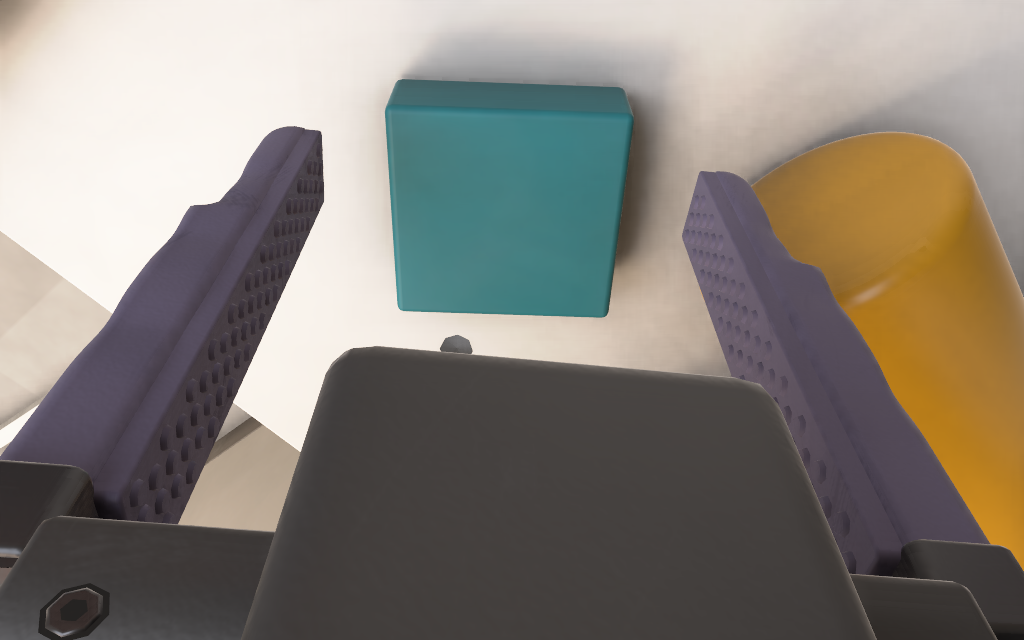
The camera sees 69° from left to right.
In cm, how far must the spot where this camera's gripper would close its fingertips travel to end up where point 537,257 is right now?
3.9

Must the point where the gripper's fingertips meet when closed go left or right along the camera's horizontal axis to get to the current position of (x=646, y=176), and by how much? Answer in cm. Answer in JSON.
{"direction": "right", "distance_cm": 3.8}

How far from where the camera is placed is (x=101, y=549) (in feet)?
0.20

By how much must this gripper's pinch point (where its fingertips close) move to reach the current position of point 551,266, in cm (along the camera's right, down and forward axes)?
(1.1, 1.5, 3.7)

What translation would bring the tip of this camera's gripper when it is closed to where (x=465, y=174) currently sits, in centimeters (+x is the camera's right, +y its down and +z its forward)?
(-1.1, -0.7, 2.2)

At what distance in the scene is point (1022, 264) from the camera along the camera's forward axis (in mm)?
227

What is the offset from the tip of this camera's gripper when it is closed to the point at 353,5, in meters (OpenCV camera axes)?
(-0.038, -0.048, 0.019)

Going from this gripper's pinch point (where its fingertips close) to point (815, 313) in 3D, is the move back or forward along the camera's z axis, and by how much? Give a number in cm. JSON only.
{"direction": "back", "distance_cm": 4.7}

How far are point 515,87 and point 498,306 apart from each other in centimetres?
5.9

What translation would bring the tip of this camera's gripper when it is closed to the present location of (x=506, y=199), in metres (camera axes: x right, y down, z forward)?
(-0.001, -0.001, 0.026)

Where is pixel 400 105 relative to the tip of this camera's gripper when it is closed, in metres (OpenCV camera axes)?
(-0.026, -0.021, 0.013)

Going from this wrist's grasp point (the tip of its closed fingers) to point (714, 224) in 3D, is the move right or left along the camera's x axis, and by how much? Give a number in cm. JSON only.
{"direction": "right", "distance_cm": 4.1}

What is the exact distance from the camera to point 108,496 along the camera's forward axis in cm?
7.8

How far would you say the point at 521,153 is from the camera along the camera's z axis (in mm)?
184

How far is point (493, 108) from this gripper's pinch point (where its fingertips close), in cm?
2.5

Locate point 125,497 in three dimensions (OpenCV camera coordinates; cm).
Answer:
(-4.1, 1.9, 7.9)

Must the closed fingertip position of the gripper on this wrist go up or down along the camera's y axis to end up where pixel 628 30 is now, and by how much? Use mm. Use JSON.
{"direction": "up", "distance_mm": 43}

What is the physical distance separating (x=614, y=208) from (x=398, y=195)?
55 millimetres

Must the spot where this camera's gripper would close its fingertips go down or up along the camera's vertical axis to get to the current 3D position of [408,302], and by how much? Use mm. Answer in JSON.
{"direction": "down", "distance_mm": 25}

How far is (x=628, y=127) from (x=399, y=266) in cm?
7.0
